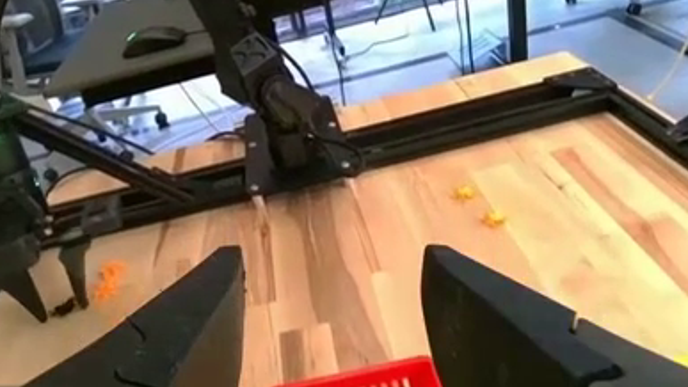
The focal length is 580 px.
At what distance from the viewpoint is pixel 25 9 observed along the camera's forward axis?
2.52 metres

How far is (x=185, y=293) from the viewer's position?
81mm

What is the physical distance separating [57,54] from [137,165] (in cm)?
230.7

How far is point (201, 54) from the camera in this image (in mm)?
996

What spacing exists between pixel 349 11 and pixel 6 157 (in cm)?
320.6

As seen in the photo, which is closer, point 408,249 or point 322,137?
point 408,249

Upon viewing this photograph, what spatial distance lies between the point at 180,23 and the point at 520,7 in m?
1.88

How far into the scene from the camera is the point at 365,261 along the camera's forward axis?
0.55m

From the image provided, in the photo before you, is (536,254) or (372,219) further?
(372,219)

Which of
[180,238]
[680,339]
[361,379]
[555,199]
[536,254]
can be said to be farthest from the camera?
[180,238]

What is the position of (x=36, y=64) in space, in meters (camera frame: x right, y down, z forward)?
(-1.430, -0.598, 2.521)

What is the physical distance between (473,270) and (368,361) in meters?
0.38

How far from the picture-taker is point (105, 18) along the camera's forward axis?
1.32 metres

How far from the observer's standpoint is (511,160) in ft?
2.12

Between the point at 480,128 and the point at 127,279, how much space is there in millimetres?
435

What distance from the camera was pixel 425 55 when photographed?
3.01 metres

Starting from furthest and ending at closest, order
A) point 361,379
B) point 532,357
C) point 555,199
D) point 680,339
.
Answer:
point 555,199 > point 680,339 > point 361,379 > point 532,357

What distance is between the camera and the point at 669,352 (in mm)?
420

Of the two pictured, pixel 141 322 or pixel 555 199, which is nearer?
pixel 141 322

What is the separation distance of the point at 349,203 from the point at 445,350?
54.1cm

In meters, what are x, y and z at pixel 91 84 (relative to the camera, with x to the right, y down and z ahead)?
(-0.453, -0.196, 0.986)

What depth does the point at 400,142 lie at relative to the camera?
27.56 inches

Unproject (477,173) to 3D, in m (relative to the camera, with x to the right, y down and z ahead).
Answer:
(0.142, -0.023, 0.640)
